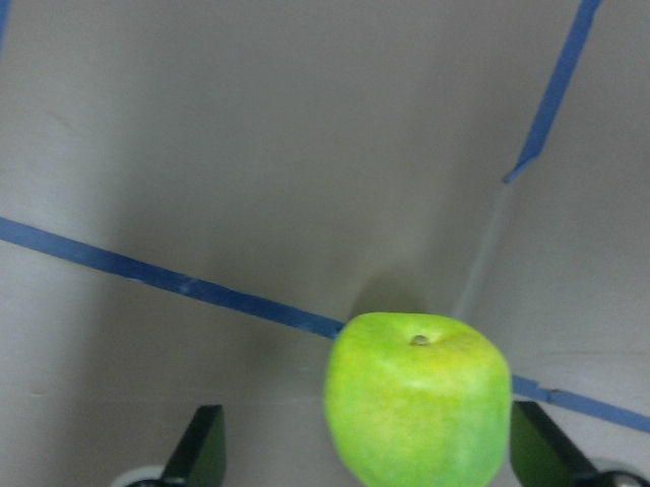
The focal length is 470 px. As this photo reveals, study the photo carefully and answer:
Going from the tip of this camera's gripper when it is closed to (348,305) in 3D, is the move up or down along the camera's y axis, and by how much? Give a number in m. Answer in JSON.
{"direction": "up", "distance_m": 0.027}

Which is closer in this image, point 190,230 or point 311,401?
point 190,230

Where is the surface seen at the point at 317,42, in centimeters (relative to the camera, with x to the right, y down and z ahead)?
(-0.5, -9.3, 21.5)

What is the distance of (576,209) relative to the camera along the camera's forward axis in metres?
0.244

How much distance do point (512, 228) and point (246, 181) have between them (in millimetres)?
136

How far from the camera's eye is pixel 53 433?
234mm

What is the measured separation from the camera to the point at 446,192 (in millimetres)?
234

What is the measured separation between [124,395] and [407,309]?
14.8 centimetres

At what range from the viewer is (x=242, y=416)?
243 millimetres

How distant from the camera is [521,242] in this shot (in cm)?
24.3

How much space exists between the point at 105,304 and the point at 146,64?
11.3 cm

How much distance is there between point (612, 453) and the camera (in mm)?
272

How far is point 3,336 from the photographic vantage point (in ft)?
0.730

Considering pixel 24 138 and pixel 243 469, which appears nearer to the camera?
pixel 24 138

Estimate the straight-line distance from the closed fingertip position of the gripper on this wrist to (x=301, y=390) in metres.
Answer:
0.089

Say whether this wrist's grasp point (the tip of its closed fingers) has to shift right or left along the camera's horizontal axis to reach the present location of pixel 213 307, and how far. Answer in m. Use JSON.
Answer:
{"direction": "left", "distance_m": 0.068}

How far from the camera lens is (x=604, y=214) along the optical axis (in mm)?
246

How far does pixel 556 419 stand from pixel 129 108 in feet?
0.900

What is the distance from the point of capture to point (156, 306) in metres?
0.228

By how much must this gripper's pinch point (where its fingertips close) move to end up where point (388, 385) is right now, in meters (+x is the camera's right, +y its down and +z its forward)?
(0.012, -0.001, 0.030)

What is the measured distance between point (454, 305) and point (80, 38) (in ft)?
0.707

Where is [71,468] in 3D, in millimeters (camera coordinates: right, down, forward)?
(-130, 113, 238)

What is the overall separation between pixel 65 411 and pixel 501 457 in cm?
20.5

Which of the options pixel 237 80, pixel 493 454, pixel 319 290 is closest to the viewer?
pixel 493 454

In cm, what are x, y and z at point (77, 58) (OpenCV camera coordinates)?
(-10.9, -8.2, 20.5)

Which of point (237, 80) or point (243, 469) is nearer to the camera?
point (237, 80)

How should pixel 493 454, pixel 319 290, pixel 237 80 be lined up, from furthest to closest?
pixel 319 290 → pixel 237 80 → pixel 493 454
